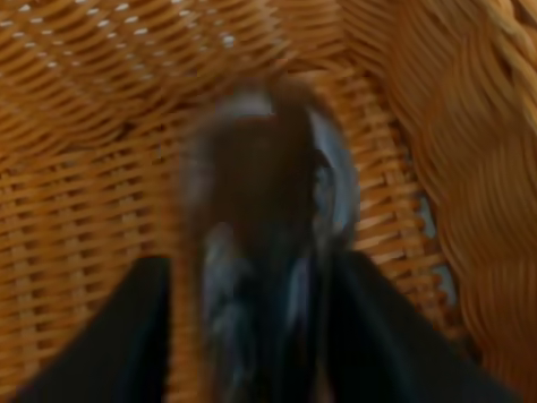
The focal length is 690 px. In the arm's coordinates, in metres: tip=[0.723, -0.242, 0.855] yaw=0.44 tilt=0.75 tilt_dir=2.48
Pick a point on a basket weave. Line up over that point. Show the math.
Basket weave: pixel (42, 86)
Going straight down, the gripper lands at: (358, 307)
Offset right in the picture ≈ -0.087 m
Offset up in the picture ≈ 0.067 m
Picture right, in the arm's axes = (cos(yaw), sin(yaw)) = (cos(0.44), sin(0.44)) = (0.905, 0.426)
Picture up, in the arm's axes = (-sin(yaw), cos(yaw)) = (-0.426, 0.905)
Move = offset right × picture right + offset up × picture up = -0.087 × (0.905, 0.426) + 0.067 × (-0.426, 0.905) = (-0.107, 0.024) m
New position = tip + move = (0.723, -0.242) + (-0.107, 0.024) = (0.616, -0.218) m
Distance to move = √((-0.107)² + 0.024²) = 0.110 m
Lined up already (within 0.02 m)? 0.110 ≥ 0.02, so no
